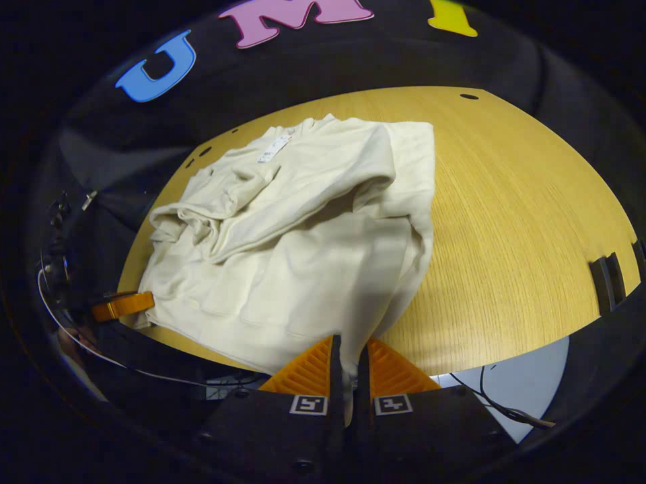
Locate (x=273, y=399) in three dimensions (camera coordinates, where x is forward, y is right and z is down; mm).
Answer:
(62, -22, 70)

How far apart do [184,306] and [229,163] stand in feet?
1.201

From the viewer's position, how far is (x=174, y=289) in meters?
0.259

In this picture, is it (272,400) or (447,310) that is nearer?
(272,400)

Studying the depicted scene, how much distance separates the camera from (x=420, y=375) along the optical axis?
79mm

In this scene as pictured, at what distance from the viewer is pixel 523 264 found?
0.469 ft

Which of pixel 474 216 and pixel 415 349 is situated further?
pixel 474 216

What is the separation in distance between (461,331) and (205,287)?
0.289m

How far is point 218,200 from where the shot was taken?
33.1 centimetres

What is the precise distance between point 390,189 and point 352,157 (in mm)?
102

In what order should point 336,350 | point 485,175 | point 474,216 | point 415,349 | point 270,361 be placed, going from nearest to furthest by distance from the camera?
point 336,350
point 415,349
point 270,361
point 474,216
point 485,175

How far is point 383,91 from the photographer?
48.3cm

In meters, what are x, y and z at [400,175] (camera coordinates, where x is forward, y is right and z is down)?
(0.242, 0.094, -0.094)

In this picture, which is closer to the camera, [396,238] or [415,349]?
[415,349]

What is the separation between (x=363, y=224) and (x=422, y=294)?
3.74 inches

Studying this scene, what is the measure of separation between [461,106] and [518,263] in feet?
1.512

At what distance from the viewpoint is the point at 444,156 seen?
0.251 m

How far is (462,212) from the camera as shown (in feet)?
0.646

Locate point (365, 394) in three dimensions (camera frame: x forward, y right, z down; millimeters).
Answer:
(70, 17, 75)

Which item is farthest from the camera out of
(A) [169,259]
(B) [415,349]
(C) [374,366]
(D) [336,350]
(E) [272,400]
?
(A) [169,259]

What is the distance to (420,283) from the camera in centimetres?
17.4

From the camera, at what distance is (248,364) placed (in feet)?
0.560

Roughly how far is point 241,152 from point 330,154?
0.794ft
